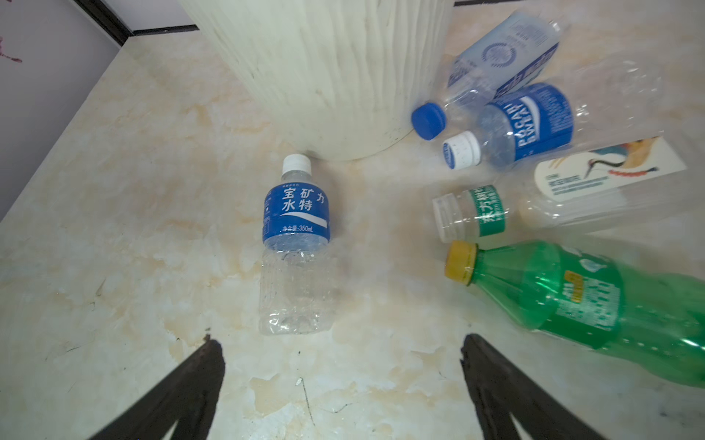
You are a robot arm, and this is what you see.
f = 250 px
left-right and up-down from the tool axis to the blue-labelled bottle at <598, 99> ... 20.6 cm right, 7.2 cm up.
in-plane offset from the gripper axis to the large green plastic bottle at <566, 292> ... 14.0 cm right, 2.4 cm down.
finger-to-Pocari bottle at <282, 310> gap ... 16.8 cm.
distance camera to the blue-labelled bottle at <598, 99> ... 19.6 cm.
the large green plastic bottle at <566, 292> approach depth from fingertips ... 5.1 cm.
